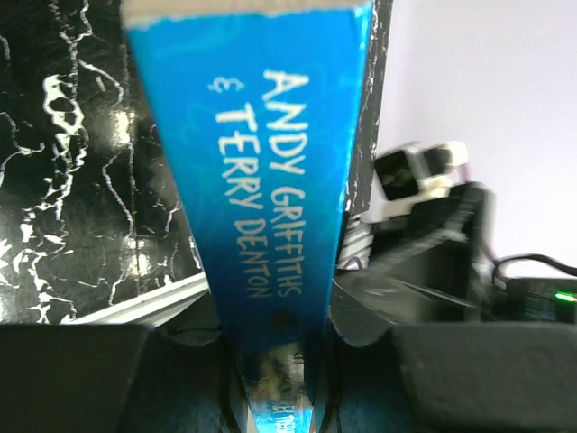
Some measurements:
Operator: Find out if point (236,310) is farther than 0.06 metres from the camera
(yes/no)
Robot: yes
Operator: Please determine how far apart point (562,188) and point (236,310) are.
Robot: approx. 0.666 metres
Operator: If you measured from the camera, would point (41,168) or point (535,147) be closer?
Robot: point (41,168)
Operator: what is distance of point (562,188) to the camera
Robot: approx. 0.561 metres
